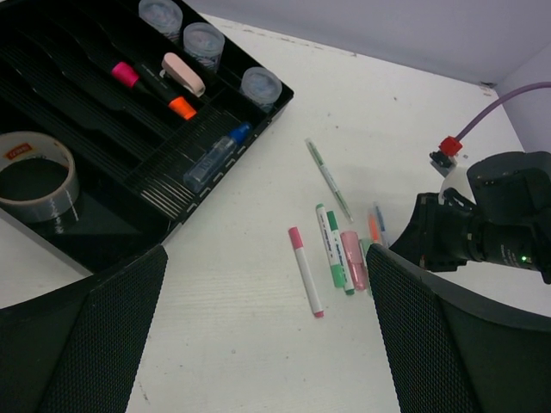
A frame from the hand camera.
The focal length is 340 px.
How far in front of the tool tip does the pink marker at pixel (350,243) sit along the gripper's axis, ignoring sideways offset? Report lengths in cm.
20.4 centimeters.
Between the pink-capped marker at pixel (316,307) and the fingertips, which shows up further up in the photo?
The fingertips.
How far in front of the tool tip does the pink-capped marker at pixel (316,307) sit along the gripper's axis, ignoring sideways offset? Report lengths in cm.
10.9 centimeters.
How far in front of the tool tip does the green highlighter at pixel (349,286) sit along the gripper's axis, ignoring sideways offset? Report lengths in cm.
14.4 centimeters.
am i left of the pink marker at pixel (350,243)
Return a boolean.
True
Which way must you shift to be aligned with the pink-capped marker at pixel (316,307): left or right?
Right.
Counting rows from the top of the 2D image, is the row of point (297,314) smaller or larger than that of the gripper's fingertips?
Larger.
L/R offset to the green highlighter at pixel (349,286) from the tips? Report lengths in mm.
Right 102 millimeters.
